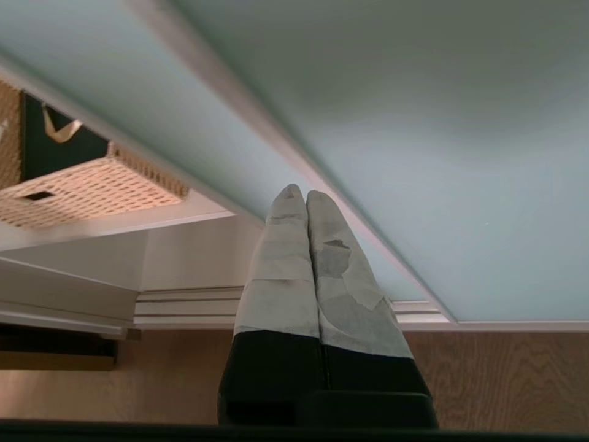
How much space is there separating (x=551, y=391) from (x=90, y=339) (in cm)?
118.1

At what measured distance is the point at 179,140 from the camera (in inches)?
9.33

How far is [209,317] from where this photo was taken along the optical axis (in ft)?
3.272

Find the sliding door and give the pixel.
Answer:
(423,122)

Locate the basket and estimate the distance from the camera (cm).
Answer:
(61, 178), 48.4 cm

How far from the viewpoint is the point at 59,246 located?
3.051 ft

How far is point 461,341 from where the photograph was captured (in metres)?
0.827

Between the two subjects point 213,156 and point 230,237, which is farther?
point 230,237

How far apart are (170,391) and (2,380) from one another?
794 mm

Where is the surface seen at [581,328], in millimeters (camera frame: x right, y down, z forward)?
(512, 193, 740)

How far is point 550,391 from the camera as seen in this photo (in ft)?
2.465

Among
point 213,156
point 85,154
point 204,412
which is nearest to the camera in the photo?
point 213,156

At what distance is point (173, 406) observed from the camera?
104.6 centimetres

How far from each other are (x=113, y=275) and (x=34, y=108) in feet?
1.685

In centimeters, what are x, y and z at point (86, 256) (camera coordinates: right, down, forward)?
(-53.5, 9.3, 98.4)

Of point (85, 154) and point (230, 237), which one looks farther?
point (230, 237)

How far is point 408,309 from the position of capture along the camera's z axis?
822 millimetres

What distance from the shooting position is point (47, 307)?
2.943 ft

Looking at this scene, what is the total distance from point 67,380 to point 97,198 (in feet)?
3.264
